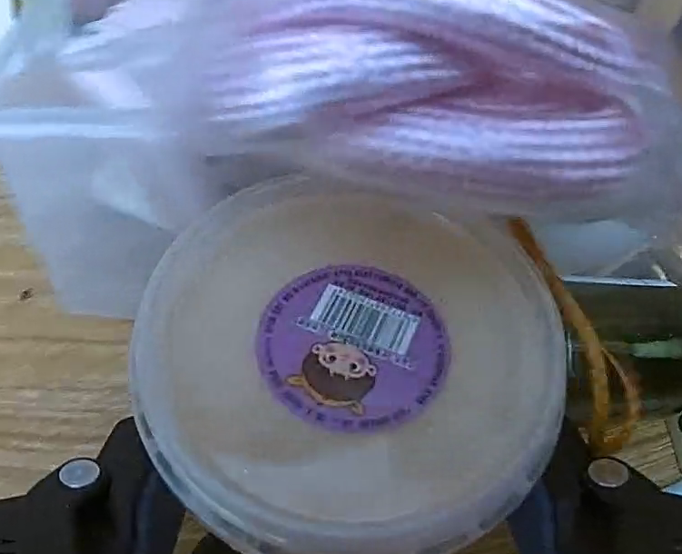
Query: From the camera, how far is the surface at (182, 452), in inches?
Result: 2.7 in
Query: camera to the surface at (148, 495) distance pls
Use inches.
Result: 3.1 in
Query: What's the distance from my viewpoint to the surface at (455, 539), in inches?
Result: 2.8 in
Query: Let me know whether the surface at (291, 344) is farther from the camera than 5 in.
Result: nope
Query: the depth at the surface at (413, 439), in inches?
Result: 2.9 in
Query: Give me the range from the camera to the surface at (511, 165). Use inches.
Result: 2.6 in
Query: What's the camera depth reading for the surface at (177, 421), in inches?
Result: 2.8 in
